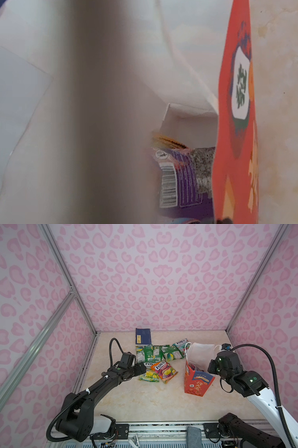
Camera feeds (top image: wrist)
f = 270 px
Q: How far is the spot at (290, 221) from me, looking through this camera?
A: 300 mm
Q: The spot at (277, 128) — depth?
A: 333 mm
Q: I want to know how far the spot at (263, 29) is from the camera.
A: 381 mm
